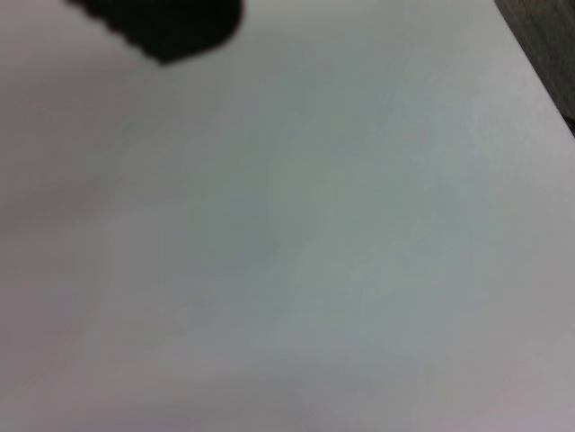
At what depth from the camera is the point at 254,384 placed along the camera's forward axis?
0.204m

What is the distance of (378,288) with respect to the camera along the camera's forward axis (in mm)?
216

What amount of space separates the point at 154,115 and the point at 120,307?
0.290 feet

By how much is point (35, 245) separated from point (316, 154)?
12.4cm

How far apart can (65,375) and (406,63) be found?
0.198 meters

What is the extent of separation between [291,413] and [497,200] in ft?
0.394

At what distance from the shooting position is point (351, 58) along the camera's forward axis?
0.259 metres

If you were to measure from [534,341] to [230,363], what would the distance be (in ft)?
0.375

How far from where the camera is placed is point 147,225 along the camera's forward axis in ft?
0.751

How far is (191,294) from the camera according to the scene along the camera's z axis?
0.217 meters

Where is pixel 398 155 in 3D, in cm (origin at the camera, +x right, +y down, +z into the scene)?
(5.1, -2.8, 23.9)

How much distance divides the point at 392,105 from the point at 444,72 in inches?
1.20

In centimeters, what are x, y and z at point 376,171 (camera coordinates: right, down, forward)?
(4.1, -2.1, 23.6)

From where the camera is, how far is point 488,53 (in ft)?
0.844

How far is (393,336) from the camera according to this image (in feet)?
0.687

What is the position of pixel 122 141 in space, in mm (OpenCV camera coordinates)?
(-71, -35, 244)

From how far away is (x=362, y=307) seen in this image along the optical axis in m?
0.214

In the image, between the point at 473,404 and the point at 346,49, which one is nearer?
the point at 473,404

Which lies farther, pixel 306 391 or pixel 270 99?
pixel 270 99

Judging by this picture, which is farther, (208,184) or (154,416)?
(208,184)

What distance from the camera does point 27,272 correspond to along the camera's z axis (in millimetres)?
222
